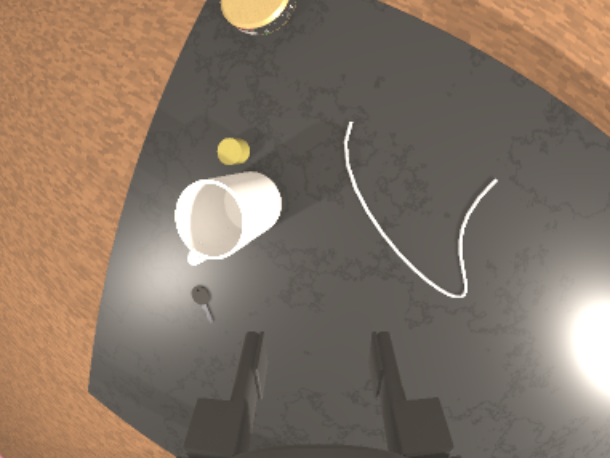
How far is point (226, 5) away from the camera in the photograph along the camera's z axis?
0.34 meters

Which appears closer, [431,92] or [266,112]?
[431,92]

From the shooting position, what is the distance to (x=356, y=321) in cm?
42.9

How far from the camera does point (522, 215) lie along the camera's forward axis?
356 millimetres

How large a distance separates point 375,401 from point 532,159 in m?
0.37

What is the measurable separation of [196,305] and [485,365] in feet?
1.31

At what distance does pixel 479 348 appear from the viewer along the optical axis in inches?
15.81

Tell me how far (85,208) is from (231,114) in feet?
3.84

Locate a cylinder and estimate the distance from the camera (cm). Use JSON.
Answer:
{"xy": [232, 151], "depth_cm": 38.9}

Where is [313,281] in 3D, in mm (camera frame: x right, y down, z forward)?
(9, 63, 429)

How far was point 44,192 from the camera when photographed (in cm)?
131.2

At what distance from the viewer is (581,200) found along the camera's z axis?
33.4 centimetres

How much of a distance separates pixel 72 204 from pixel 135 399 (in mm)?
1046

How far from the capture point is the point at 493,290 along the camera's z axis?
38.2 cm

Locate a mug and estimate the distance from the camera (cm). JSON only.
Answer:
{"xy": [220, 213], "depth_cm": 41.5}

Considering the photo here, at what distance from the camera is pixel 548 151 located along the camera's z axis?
1.094ft

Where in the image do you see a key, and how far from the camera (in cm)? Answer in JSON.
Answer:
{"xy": [202, 300], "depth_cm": 46.8}

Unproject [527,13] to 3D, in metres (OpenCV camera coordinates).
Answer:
(0.655, -0.623, 0.772)
